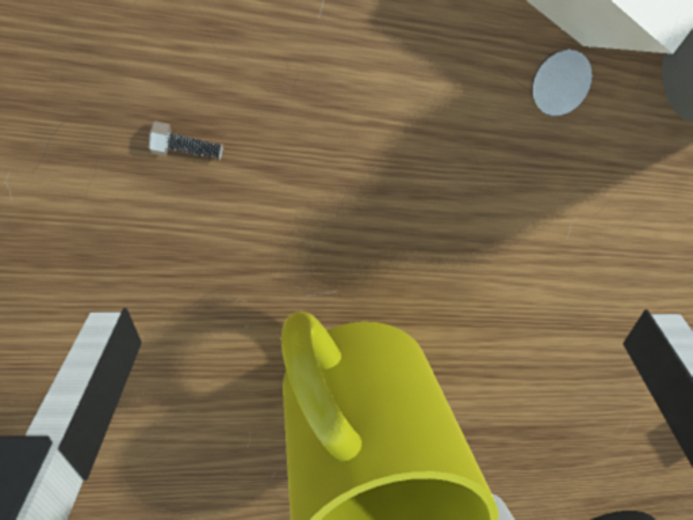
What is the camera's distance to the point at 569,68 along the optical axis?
16.7 cm

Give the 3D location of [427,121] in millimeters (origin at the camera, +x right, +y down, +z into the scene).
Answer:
(29, -50, 170)

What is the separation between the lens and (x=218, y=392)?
21.1cm

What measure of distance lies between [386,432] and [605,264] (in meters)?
0.134

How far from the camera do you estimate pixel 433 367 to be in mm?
225

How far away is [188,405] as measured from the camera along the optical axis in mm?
212

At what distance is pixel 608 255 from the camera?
211mm

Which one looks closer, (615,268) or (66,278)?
(66,278)

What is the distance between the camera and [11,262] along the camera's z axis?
16.9cm

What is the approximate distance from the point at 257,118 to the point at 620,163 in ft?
0.478

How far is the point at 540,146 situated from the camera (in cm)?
18.2

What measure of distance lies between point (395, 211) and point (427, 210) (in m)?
0.013

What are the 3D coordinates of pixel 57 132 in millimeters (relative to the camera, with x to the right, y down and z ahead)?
(-94, -42, 152)

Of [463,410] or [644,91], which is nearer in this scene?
[644,91]

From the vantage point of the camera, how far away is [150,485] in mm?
231

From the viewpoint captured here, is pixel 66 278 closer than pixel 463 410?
Yes

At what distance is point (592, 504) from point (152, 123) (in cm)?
33.4
